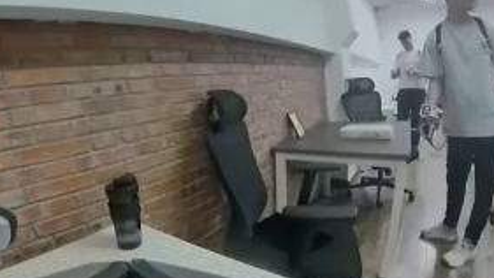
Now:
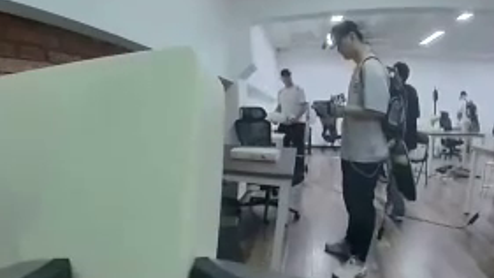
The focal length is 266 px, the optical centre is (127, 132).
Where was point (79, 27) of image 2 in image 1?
[173, 23]
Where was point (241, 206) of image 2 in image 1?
[352, 188]
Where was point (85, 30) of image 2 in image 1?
[179, 25]
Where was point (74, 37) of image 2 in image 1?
[172, 34]
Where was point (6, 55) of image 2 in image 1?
[112, 62]
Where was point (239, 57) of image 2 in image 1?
[338, 24]
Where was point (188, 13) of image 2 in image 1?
out of view
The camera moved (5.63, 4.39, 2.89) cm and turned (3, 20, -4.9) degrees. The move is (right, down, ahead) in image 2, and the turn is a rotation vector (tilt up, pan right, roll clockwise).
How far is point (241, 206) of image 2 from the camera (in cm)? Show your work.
Match in image 1: (352, 188)
Lens distortion: too large to triangulate
Depth by eye ≈ 283.4 cm
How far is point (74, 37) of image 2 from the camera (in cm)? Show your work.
Match in image 1: (172, 34)
Lens distortion: small
Without the rotation = (172, 34) rotated by (-3, -20, 4.9) degrees = (86, 50)
Parallax in y = 50 − 37 = 13 px
Pixels from centre = 50 − 132 = -82 px
Depth = (focal length × move down − pixels from centre × move ahead) ÷ parallax = (266 × 4.39 − (-82) × 2.89) ÷ 13 = (1167.74 − (-236.98)) ÷ 13 = 1404.72 ÷ 13 = 108.1 cm
